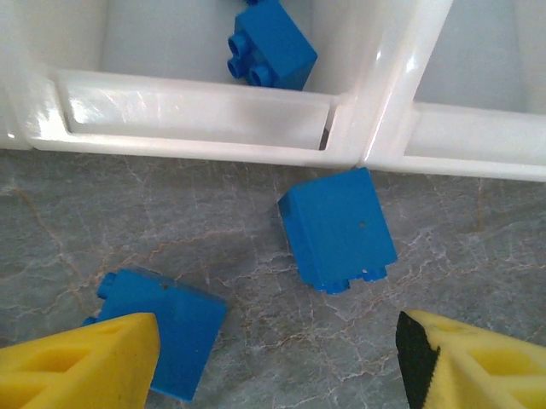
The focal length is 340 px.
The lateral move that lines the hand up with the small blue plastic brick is 2.4 centimeters to the right.
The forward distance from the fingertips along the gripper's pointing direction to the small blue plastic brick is 4.0 centimeters.
